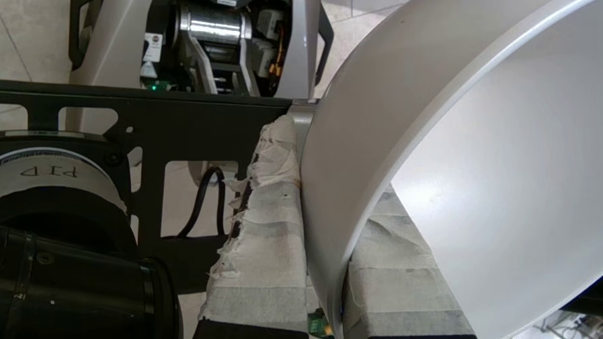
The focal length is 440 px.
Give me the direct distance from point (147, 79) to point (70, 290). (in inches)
34.2
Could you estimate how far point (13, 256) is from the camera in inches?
5.2
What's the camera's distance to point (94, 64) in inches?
32.5
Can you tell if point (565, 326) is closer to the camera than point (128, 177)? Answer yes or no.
no
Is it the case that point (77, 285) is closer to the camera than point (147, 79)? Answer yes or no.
yes
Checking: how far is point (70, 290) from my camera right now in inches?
5.4
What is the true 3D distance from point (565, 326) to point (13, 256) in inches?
174.8
